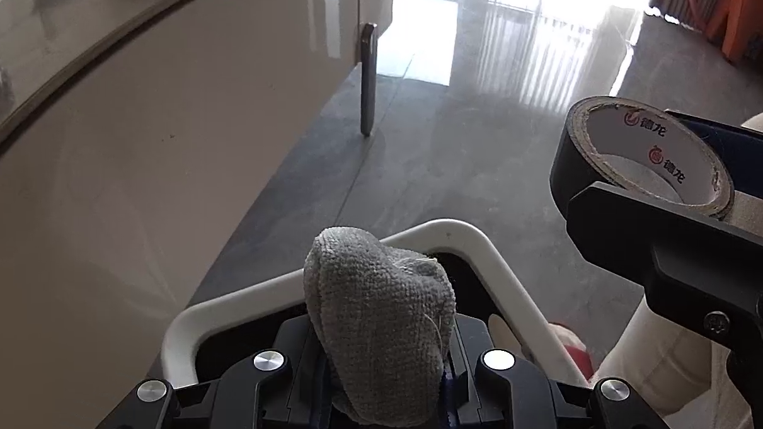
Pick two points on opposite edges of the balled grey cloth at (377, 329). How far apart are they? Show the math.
True span ≈ 3.2 cm
Edges: (309, 316), (448, 343)
Apparent span = √((448 − 309)² + (343 − 316)²) = 142 px
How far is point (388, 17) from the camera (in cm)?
66.7
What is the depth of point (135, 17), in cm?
18.0
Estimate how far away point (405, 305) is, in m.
0.079
